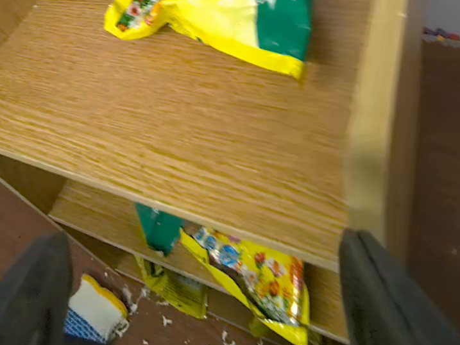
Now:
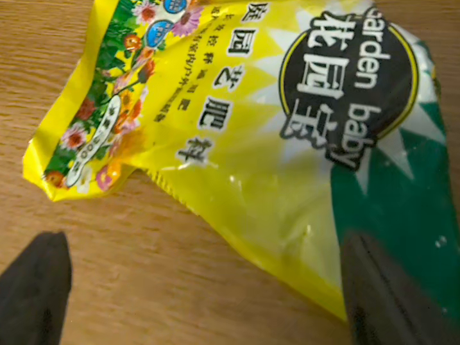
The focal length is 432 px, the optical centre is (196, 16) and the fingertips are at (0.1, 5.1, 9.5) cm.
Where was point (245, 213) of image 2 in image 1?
[216, 19]
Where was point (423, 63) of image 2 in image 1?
out of view
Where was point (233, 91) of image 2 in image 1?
out of view
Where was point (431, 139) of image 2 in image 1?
out of view
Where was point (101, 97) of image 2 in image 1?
out of view
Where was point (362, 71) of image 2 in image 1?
out of view
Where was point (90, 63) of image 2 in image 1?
out of view
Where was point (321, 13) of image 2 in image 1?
out of view
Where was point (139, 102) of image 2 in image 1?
out of view
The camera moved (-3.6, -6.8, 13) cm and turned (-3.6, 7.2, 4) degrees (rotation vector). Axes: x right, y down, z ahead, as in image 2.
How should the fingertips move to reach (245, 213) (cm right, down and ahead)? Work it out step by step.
In image 1: (216, 19)
Lens distortion: small
Without the rotation = (216, 19) rotated by (3.6, -7.2, -4) degrees = (161, -8)
Parallax in y = -8 − 213 = -221 px
Pixels from centre = -8 − 16 = -24 px
Depth = (focal length × move down − pixels from centre × move ahead) / parallax = (432 × (-6.8) − (-24) × 13) / (-221) = (-2937.6 − (-312)) / (-221) = -2625.6 / (-221) = 11.9 cm
Right of the camera ≈ 1.3 cm
Down from the camera ≈ 5.1 cm
From the fingertips = (right, down, depth) − fingertips = (1.3, 5.1, 11.9) − (0.1, 5.1, 9.5) = (1.2, 0.0, 2.4) cm
Between the fingers? no
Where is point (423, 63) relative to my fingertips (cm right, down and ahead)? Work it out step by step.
In image 1: out of view, so can't triangulate
Estimated depth ≈ 11.8 cm
Right of the camera = (x − centre x) × depth / focal length = (423 − 196) × 11.8 / 432 = 6.2 cm
Down from the camera = (y − centre y) × depth / focal length = (63 − 16) × 11.8 / 432 = 1.3 cm
From the fingertips = (right, down, depth) − fingertips = (6.2, 1.3, 11.8) − (0.1, 5.1, 9.5) = (6.1, -3.8, 2.3) cm
Between the fingers? no
